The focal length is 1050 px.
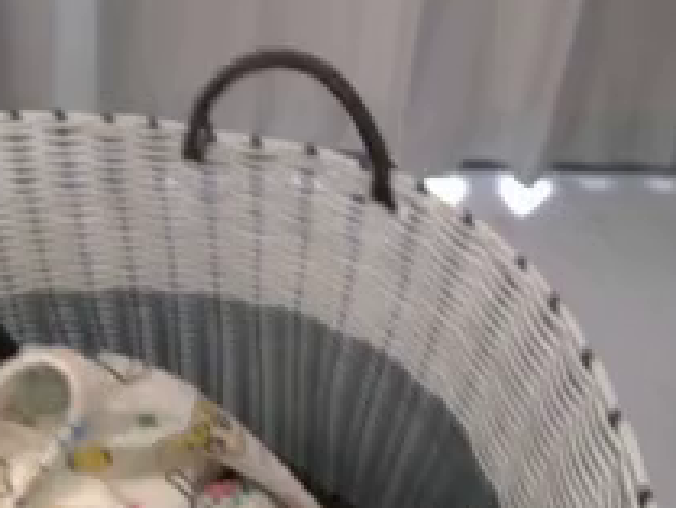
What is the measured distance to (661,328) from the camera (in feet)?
4.631

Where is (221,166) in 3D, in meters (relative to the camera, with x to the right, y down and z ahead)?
(-0.081, -0.059, 0.709)

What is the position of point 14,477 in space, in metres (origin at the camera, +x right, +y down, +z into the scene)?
(-0.126, 0.086, 0.396)

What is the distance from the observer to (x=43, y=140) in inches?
28.48

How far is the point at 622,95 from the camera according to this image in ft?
5.373

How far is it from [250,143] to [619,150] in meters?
1.123

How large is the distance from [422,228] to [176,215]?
0.599 feet

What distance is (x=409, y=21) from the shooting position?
1.474 meters

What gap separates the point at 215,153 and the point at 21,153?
5.63 inches

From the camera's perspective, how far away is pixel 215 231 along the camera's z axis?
0.744 m

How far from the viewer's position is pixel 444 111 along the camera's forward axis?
1558mm

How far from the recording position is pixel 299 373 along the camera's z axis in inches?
31.46

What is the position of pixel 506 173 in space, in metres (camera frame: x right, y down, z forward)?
(0.253, -0.124, 1.651)

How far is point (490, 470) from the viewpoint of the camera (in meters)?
0.668

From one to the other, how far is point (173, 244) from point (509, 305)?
0.258 m

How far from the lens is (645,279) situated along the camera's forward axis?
147.9 cm

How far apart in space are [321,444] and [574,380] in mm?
293

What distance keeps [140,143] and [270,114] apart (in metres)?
0.820
